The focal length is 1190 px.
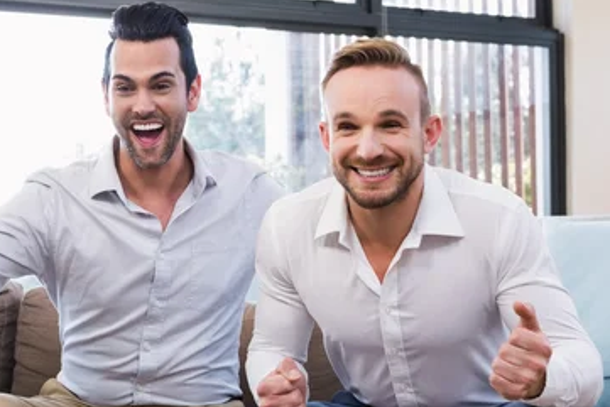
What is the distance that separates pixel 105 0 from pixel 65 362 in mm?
3024

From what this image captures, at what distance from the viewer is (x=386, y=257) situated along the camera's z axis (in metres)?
2.05

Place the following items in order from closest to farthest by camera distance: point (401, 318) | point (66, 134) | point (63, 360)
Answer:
point (401, 318)
point (63, 360)
point (66, 134)

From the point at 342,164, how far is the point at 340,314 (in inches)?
10.2

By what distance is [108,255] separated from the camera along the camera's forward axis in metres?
2.29

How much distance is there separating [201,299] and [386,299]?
0.45 metres

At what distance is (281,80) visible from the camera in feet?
18.6

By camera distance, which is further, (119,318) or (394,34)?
(394,34)

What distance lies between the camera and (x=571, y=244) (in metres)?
2.74

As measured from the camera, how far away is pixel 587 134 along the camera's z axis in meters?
6.56

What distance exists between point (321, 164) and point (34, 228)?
3593 mm

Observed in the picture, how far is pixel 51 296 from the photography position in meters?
2.41

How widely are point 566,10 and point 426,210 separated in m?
4.77

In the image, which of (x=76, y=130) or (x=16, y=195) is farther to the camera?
(x=76, y=130)

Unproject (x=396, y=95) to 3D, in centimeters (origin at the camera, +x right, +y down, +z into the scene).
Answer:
(15, -18, 201)

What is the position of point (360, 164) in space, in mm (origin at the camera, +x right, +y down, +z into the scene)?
(93, -65, 1995)

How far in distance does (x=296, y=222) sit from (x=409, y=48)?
416cm

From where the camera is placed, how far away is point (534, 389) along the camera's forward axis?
5.79ft

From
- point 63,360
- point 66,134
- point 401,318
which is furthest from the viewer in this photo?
point 66,134

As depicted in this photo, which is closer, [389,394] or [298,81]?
[389,394]

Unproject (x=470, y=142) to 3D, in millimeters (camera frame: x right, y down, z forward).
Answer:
(884, -325, 6388)

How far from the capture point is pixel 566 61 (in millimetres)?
6533

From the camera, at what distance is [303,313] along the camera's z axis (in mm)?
2110
